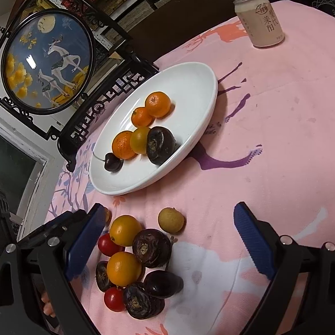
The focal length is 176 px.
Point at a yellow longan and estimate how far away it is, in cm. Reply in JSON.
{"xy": [171, 219], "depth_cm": 15.2}
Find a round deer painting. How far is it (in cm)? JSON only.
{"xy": [48, 59], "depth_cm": 32.3}
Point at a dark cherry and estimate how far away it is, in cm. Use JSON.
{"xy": [113, 162], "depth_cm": 26.5}
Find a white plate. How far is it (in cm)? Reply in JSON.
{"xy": [193, 91], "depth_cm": 25.6}
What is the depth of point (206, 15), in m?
0.736
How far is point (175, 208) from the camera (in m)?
0.176
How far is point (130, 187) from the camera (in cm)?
18.3
